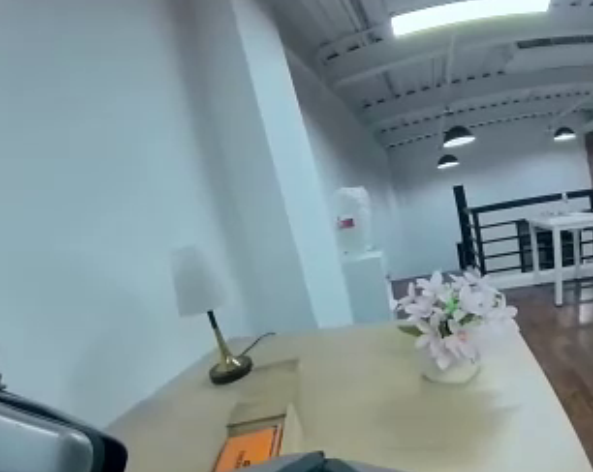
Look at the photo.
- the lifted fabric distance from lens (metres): Not visible
